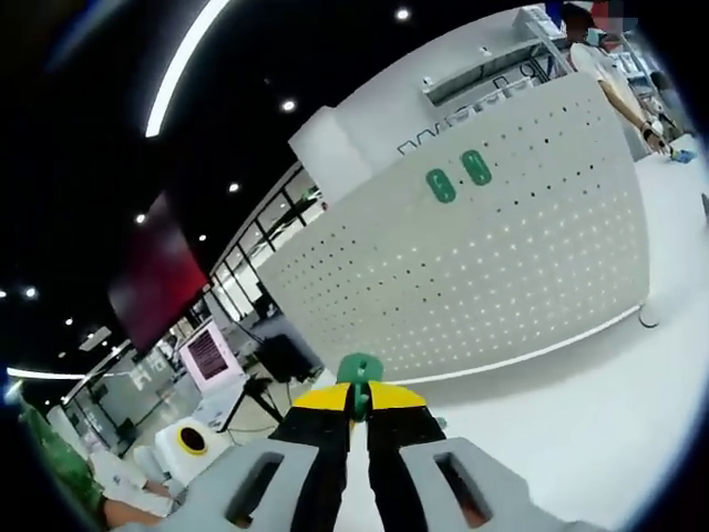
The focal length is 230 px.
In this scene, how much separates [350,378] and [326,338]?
38.9cm

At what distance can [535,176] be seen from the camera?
0.200 m

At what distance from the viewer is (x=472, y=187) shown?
244 mm

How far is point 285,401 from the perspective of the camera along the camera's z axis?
7.261 feet

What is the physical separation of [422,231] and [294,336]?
2373 millimetres

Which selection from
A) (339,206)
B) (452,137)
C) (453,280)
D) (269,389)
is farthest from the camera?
(269,389)

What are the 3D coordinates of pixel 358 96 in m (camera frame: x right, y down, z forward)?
(0.001, -2.150, 2.244)

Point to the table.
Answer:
(576, 433)

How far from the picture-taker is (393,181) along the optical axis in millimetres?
284

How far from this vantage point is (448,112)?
194.1cm

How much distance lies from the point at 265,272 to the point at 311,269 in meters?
0.137

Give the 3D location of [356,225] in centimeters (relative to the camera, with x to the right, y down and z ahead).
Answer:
(-0.3, -7.2, 33.9)

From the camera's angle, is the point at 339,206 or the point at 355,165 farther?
the point at 355,165

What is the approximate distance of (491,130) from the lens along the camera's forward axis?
20.0 cm

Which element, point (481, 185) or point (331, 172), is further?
point (331, 172)

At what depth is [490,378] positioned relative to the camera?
1.072 ft

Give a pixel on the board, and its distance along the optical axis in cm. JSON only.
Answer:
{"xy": [475, 277], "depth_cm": 29.4}

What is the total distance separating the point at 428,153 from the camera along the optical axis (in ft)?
0.816

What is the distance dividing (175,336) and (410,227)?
21.835 feet
